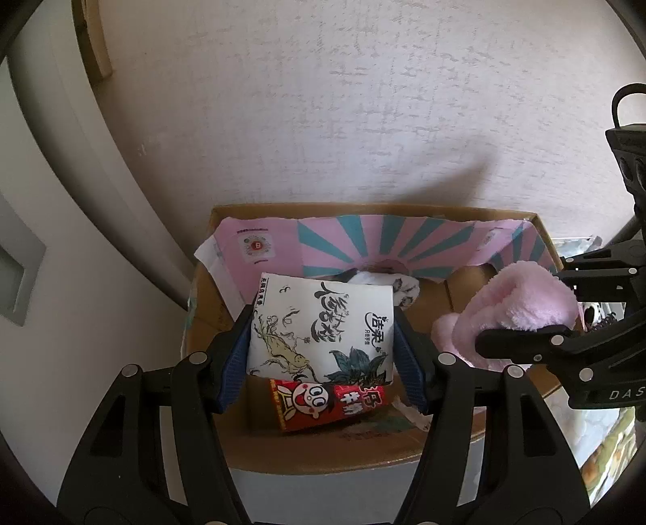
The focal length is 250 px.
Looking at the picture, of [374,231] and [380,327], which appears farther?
[374,231]

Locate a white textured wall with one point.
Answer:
(342, 101)

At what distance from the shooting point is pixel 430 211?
0.677ft

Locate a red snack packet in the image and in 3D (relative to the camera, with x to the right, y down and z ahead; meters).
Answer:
(326, 402), at (0.005, 0.111, 0.178)

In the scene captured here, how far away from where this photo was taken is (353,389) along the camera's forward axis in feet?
0.601

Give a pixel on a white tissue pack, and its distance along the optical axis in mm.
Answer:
[321,326], 99 mm

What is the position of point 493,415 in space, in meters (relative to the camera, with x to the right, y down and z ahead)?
(0.057, 0.050, 0.055)

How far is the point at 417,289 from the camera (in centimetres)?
24.2

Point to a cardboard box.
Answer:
(323, 448)

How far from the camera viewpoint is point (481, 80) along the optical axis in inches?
4.09

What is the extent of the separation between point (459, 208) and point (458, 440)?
0.215 metres

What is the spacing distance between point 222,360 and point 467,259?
0.851 feet

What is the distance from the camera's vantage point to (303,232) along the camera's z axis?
0.201 m

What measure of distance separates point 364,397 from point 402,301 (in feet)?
0.335

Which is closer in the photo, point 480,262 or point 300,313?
point 300,313

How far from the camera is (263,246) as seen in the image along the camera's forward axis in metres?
0.206

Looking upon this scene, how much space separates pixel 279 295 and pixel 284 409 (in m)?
0.127

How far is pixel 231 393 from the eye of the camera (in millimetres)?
73

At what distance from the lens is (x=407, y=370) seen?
0.265 feet

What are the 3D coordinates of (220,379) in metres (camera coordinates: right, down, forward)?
(-0.032, 0.037, 0.069)

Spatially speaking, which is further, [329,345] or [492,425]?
[329,345]
